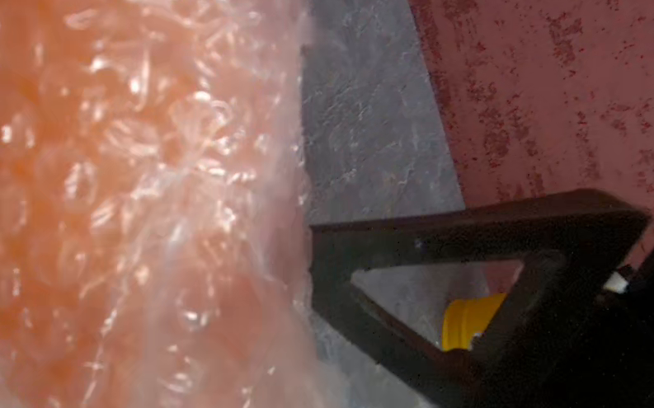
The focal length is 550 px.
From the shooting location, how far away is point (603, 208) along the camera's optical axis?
0.14m

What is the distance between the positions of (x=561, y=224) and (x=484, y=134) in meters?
0.53

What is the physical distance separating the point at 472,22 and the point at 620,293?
1.718 ft

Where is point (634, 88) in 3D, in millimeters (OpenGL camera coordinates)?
(257, 87, -591)

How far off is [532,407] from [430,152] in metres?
0.44

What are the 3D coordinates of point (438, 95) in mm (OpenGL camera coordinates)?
(109, 104, -671)

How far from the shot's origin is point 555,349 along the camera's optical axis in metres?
0.15

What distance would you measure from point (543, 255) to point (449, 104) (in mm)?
538

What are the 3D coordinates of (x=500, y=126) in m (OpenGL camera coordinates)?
(0.165, 0.068, -0.646)

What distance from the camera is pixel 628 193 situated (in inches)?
23.81

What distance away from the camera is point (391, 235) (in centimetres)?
12.4

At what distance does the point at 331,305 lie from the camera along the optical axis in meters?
0.13

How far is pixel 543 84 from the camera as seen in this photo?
0.62 metres

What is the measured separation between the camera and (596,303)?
15.6cm

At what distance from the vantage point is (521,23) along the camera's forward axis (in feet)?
2.05

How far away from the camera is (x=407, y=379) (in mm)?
147
